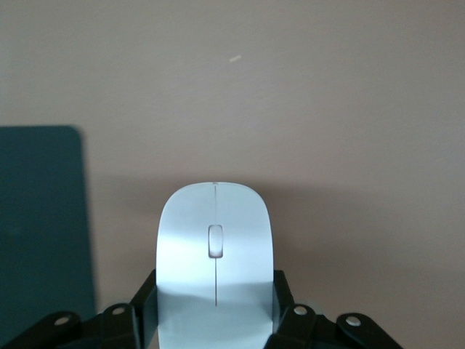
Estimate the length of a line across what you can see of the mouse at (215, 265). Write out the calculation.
Physical size ≈ 5.7 cm
Opposite edges: (155, 265), (272, 265)
Size in the image = 272 - 155 = 117 px
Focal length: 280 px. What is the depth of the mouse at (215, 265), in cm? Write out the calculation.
Depth = focal length · physical size / size in the image = 280 · 5.7 / 117 = 13.6 cm
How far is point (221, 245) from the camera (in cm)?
13.6
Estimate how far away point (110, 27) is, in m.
0.22
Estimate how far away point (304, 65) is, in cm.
22.1
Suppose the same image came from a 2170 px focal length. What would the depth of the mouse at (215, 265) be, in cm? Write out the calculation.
Depth = focal length · physical size / size in the image = 2170 · 5.7 / 117 = 105.7 cm
